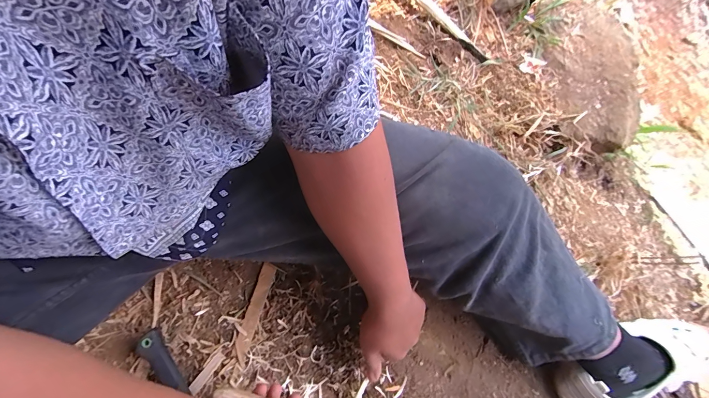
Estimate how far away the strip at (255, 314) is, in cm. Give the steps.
Edges: (272, 264), (237, 358)
Physical size ~ 14.7 cm
Size in the image = sqrt((272 - 237)**2 + (358 - 264)**2) = 100 px
Focal length ~ 320 px
Depth = focal length * physical size / size in the image = 320 * 14.7 / 100 = 47.0 cm
